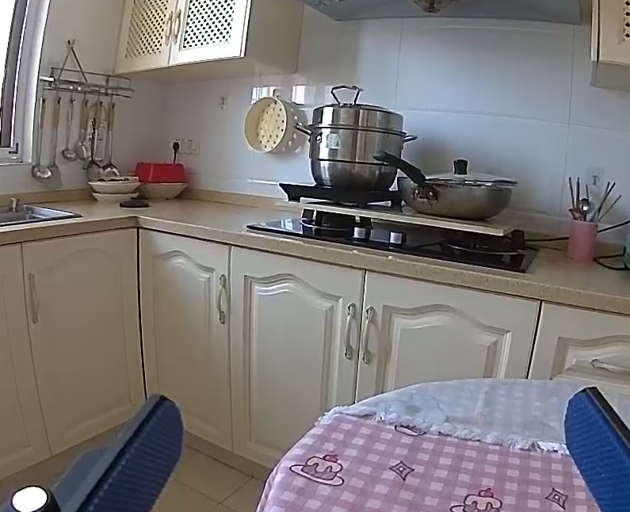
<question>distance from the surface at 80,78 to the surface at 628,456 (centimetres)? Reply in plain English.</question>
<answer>The real-world distance between the surface at 80,78 and the surface at 628,456 is approximately 216.8 centimetres.</answer>
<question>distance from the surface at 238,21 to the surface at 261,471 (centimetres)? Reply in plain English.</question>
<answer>The real-world distance between the surface at 238,21 and the surface at 261,471 is approximately 150.6 centimetres.</answer>
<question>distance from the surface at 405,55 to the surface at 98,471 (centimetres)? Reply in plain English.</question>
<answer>The real-world distance between the surface at 405,55 and the surface at 98,471 is approximately 172.4 centimetres.</answer>
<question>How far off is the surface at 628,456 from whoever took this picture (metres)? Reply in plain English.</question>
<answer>The depth of the surface at 628,456 is 0.075 metres.</answer>
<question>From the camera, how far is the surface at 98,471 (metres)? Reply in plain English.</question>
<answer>The distance between the lens and the surface at 98,471 is 0.081 metres.</answer>
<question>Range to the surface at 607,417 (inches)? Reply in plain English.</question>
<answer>The surface at 607,417 appears at a camera distance of 3.4 inches.</answer>
